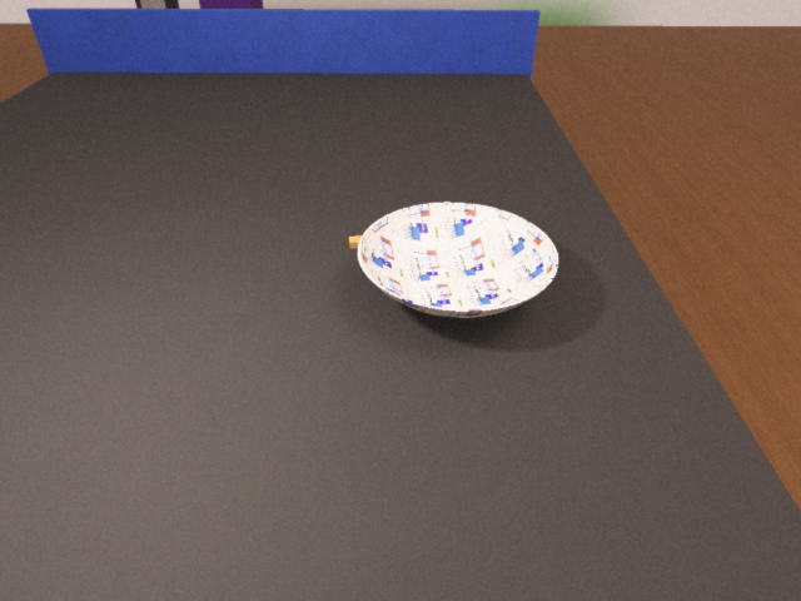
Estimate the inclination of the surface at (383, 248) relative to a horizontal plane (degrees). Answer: 43°.
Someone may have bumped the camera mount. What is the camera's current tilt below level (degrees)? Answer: 38°.
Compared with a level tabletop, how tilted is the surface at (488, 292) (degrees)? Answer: 1°.
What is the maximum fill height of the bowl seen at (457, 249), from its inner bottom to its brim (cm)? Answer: 5.3 centimetres.
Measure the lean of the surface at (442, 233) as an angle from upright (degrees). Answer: 51°.
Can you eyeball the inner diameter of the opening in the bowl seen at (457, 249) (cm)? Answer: 21.8 centimetres.
